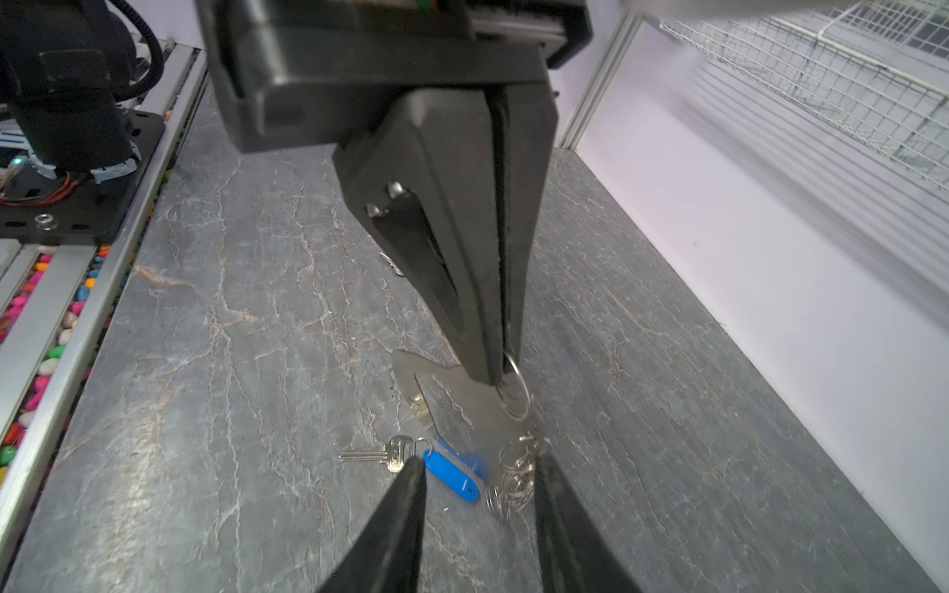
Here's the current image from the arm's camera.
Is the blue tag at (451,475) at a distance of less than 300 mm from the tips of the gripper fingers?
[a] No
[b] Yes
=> b
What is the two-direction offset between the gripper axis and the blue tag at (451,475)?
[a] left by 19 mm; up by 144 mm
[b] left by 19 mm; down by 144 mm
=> b
